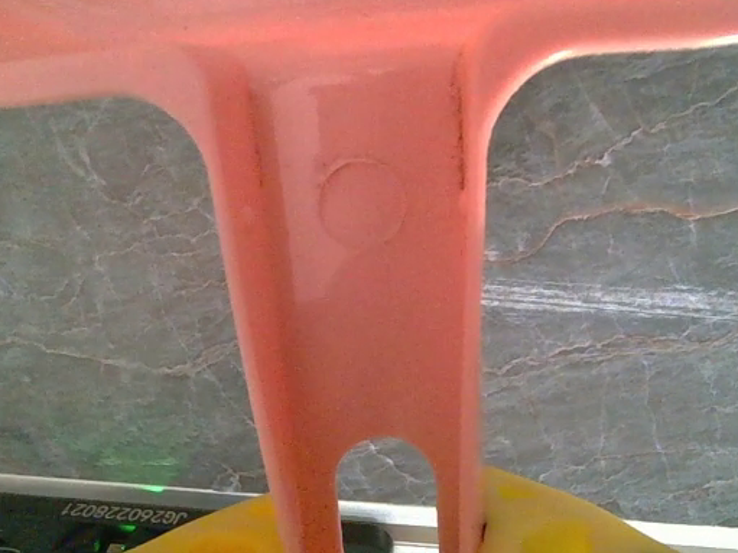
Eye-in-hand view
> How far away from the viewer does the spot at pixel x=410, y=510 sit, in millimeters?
About 204 mm
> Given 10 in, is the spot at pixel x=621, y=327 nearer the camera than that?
Yes
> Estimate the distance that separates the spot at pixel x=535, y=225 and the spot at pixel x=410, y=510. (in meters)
About 0.11 m
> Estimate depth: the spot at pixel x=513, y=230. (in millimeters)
About 164 mm
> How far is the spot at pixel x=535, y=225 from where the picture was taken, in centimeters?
About 16 cm
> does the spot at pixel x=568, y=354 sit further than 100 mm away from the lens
Yes
